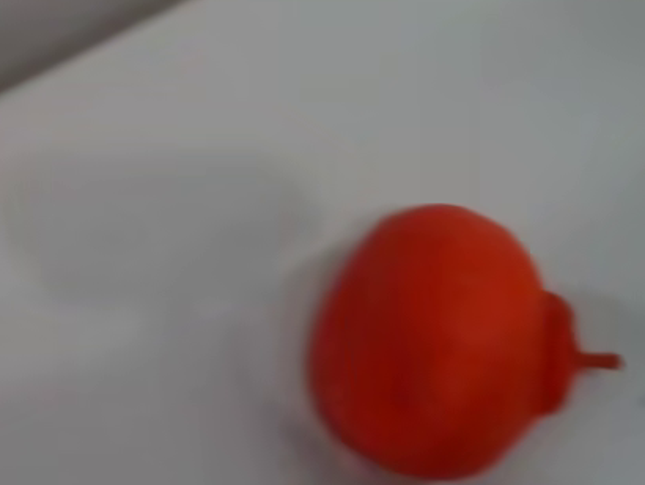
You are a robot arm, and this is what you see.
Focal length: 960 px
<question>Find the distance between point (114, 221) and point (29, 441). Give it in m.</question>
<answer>0.079 meters</answer>
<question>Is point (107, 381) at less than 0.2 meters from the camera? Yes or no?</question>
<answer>no</answer>
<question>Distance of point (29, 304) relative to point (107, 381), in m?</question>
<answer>0.037 meters</answer>
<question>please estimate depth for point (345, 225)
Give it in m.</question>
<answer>0.339 meters</answer>
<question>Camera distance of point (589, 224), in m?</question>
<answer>0.346 meters</answer>
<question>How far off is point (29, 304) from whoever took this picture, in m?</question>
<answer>0.322 meters</answer>
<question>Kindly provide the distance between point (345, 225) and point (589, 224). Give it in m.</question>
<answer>0.089 meters</answer>
